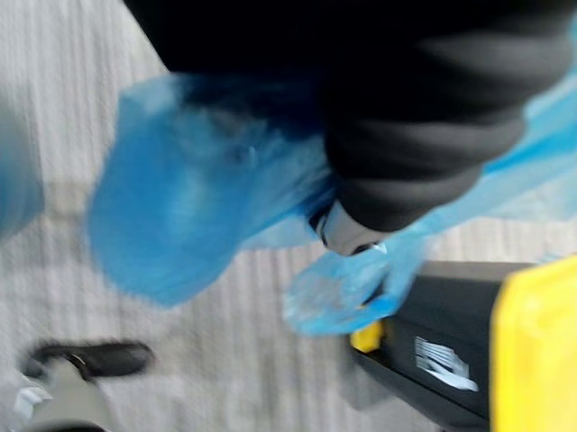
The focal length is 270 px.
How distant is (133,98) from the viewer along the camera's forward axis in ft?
0.246

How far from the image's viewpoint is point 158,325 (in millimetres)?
549

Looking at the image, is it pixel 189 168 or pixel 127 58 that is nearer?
pixel 189 168

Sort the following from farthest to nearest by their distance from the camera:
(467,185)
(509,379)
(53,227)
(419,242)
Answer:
1. (53,227)
2. (509,379)
3. (419,242)
4. (467,185)

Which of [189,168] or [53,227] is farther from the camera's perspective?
[53,227]

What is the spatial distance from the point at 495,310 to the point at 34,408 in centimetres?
69.8

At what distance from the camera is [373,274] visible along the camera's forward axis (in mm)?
152

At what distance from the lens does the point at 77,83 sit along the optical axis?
0.494m

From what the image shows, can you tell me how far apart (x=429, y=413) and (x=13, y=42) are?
986 millimetres

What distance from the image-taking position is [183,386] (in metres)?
0.565

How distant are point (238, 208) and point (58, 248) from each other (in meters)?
0.552

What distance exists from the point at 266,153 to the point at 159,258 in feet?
0.215

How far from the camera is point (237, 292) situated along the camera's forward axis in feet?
2.003

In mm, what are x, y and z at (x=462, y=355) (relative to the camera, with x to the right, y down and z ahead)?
(262, 209, 433)

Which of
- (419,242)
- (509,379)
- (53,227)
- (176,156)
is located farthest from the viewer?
(53,227)

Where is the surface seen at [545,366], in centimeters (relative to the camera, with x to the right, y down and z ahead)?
(33.5, 19.3, 36.7)

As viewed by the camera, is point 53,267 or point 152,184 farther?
point 53,267

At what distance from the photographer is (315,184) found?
0.107 metres

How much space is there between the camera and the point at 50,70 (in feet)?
1.568

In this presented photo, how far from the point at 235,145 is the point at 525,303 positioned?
441 mm

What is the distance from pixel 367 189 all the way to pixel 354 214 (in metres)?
0.014

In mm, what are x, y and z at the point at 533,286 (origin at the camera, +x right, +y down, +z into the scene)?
(330, 88, 383)

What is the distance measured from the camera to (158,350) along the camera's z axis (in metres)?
0.548
